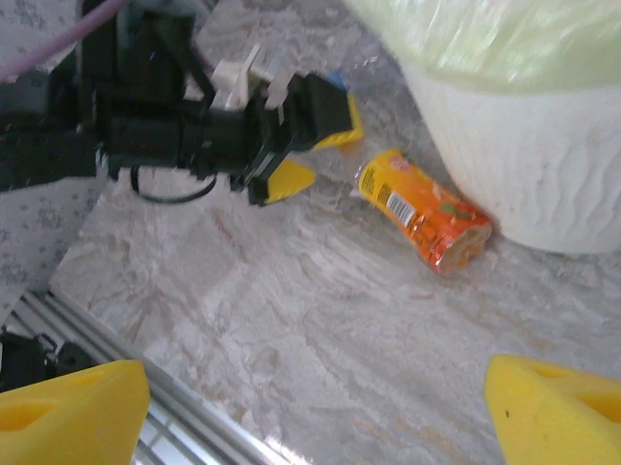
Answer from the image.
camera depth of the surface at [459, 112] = 205 mm.
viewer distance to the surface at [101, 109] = 258 mm.
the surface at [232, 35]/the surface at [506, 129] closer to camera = The surface at [506, 129].
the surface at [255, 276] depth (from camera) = 470 mm.
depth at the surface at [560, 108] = 166 mm.
